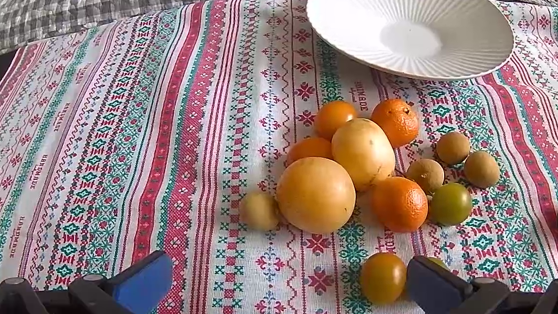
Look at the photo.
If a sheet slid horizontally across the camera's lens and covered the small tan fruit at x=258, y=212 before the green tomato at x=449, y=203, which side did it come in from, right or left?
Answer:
left
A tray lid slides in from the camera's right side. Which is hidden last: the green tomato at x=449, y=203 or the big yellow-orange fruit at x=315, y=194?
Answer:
the big yellow-orange fruit
